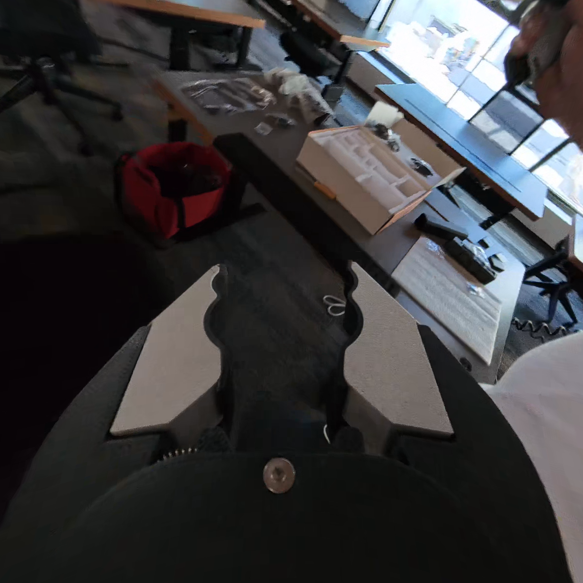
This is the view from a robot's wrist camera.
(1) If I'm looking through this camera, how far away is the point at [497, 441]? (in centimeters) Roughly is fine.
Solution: ~6 centimeters
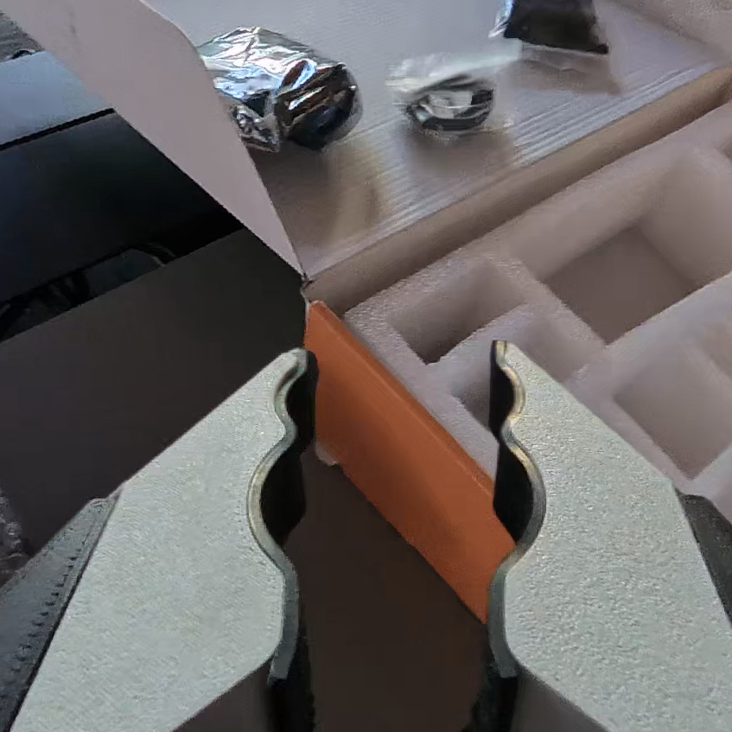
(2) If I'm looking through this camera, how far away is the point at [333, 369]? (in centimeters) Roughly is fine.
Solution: ~27 centimeters
